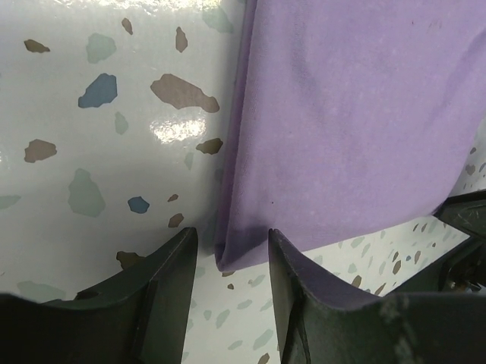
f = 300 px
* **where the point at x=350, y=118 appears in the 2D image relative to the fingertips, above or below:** above
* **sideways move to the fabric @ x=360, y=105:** 7.1 cm right
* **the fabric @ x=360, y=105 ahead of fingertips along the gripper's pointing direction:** 6.0 cm
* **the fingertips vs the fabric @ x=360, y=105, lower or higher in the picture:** lower
